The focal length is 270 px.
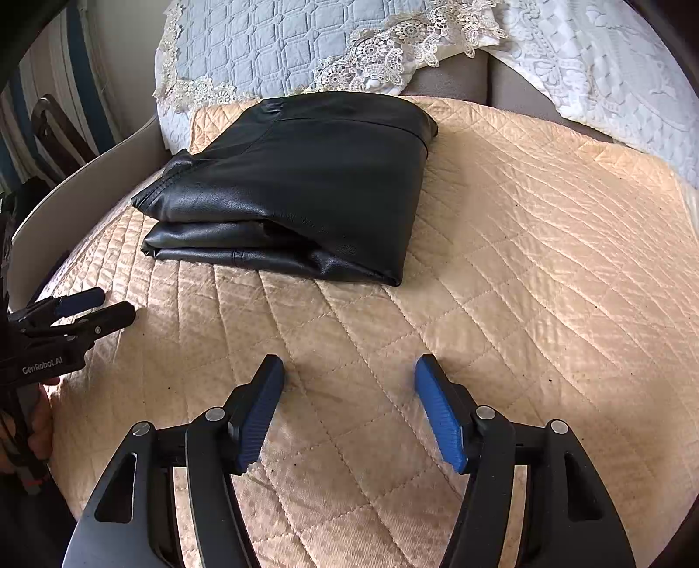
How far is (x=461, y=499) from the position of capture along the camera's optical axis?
0.077 m

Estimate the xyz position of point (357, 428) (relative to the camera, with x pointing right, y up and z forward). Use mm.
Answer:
(4, -55, 102)

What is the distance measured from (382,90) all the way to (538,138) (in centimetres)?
23.1

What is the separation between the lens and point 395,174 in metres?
0.163

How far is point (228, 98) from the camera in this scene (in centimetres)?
37.6

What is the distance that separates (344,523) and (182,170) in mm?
234

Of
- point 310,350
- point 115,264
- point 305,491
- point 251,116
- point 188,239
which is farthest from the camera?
point 251,116

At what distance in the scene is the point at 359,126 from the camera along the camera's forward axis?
0.196 meters

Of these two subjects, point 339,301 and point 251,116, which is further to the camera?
point 251,116

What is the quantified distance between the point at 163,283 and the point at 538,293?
0.263 metres

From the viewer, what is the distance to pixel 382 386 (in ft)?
0.375

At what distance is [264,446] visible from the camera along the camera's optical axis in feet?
0.324

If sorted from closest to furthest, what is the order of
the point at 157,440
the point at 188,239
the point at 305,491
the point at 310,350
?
the point at 157,440
the point at 305,491
the point at 310,350
the point at 188,239

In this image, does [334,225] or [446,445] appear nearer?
[446,445]

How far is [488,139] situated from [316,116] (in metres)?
0.236

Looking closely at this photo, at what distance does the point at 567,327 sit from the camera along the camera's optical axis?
126mm

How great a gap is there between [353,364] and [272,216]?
86mm

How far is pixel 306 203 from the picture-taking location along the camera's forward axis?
139mm

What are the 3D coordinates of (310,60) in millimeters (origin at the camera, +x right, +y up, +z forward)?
(-56, 359, 301)

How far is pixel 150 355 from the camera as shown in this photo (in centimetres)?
13.0

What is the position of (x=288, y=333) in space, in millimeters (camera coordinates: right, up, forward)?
(-29, -19, 135)

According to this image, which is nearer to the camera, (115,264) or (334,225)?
(334,225)

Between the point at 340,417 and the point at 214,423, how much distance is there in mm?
54
